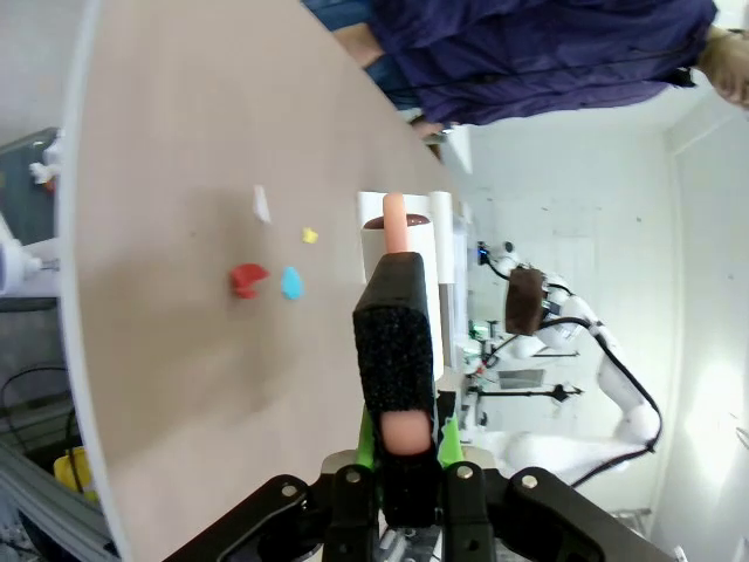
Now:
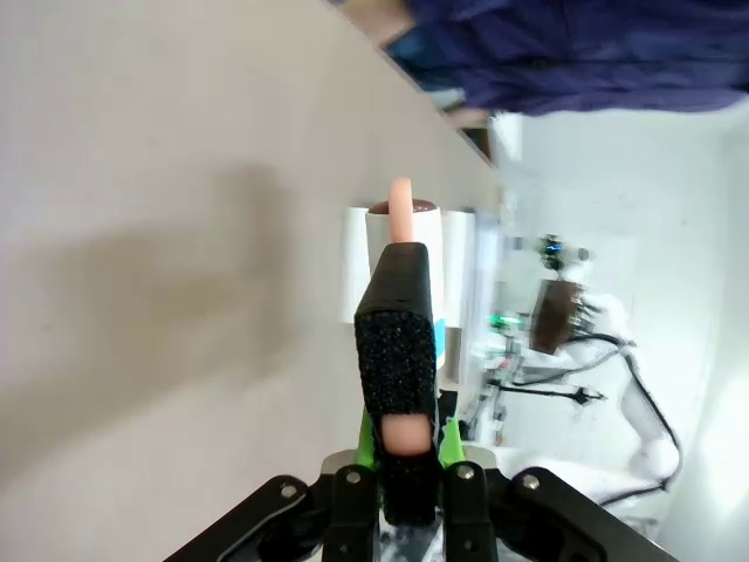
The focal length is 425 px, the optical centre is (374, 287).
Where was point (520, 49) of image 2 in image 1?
[470, 68]
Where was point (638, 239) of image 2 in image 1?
[593, 237]
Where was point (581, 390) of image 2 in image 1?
[558, 387]
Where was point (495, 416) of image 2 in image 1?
[479, 421]
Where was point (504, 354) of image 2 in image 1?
[481, 357]
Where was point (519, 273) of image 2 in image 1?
[484, 284]
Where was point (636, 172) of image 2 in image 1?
[584, 174]
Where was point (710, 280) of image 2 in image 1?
[669, 266]
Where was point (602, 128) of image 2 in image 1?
[546, 136]
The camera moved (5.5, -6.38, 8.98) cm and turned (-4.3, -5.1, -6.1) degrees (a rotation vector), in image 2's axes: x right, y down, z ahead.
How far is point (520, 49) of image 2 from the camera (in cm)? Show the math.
In image 1: (470, 68)
Lens distortion: too large to triangulate
Depth: about 49.4 cm
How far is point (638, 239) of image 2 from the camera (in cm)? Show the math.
In image 1: (593, 237)
Lens distortion: too large to triangulate
Depth: about 339.2 cm
